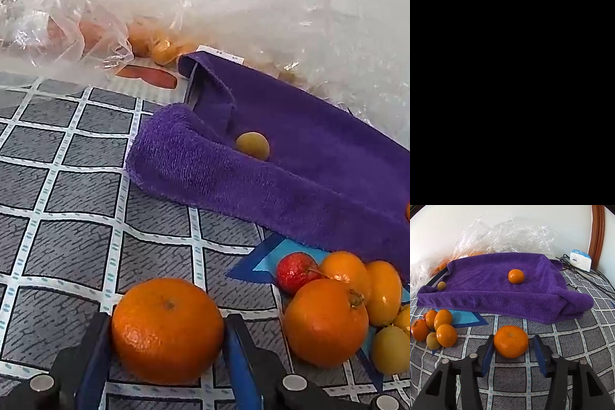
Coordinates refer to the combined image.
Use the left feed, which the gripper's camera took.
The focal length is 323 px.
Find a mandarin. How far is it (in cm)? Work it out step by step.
Location: (168, 329)
Endpoints: (111, 331), (223, 331)
Span in the image = 223 - 111 = 112 px
True span: about 3.8 cm
Depth = focal length * true span / span in the image = 323 * 3.8 / 112 = 11.0 cm
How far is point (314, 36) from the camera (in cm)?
35.1
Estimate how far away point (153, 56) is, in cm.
34.6
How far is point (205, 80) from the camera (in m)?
0.27
